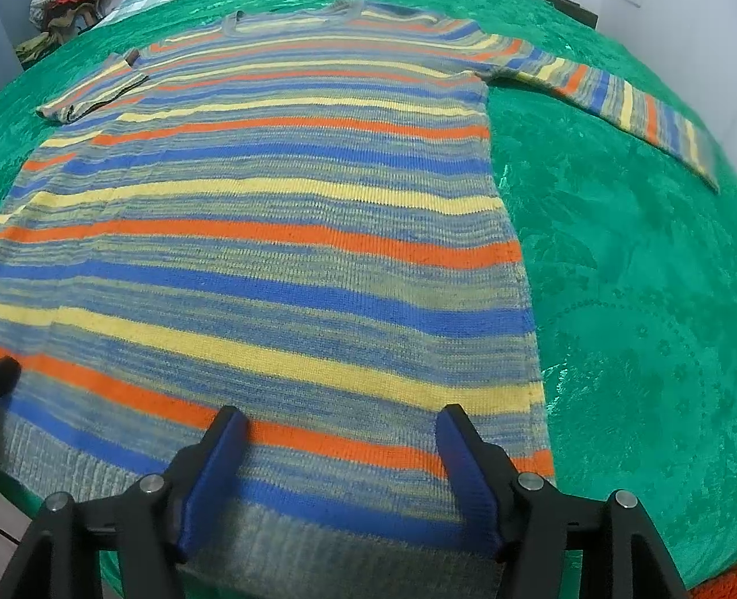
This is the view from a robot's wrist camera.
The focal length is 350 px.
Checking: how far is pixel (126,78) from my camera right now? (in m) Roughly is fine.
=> Around 0.26 m.
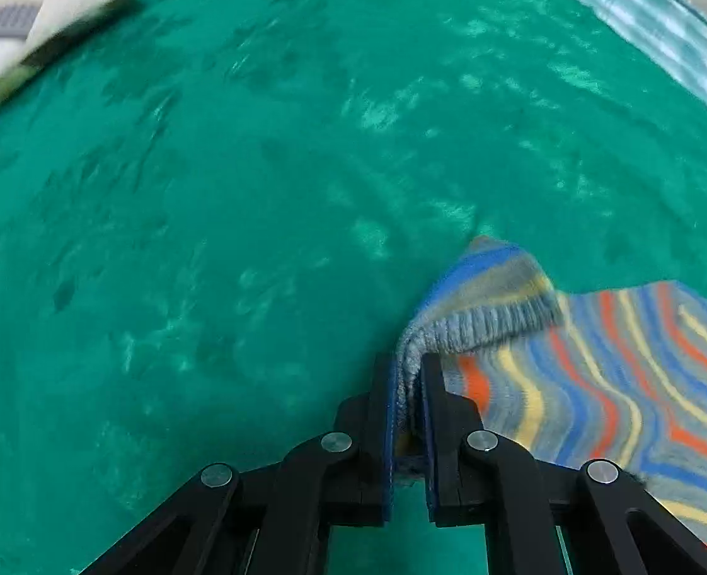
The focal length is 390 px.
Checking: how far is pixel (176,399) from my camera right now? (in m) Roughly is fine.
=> Around 0.16 m.
